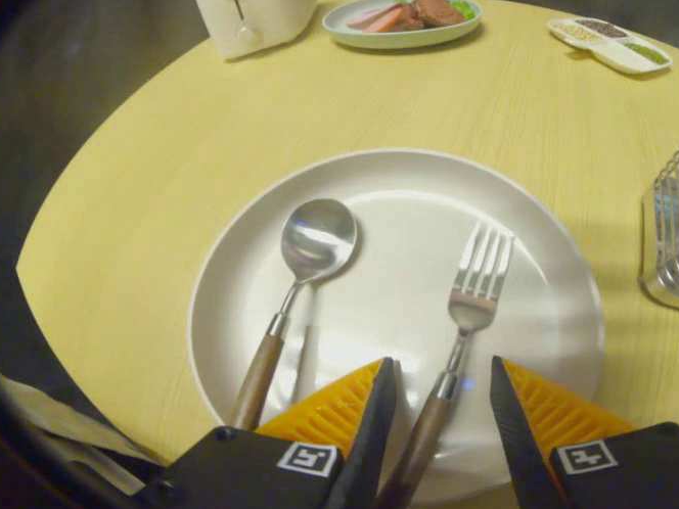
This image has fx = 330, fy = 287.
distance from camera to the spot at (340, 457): 7.6 centimeters
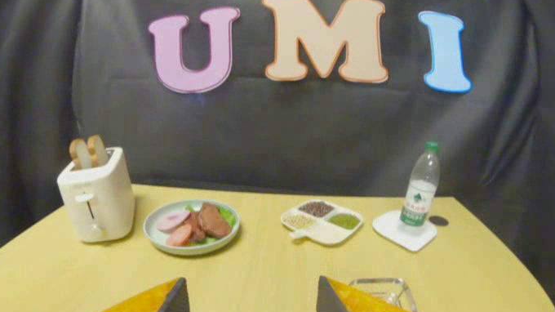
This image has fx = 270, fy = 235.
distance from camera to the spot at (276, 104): 70.0 centimeters
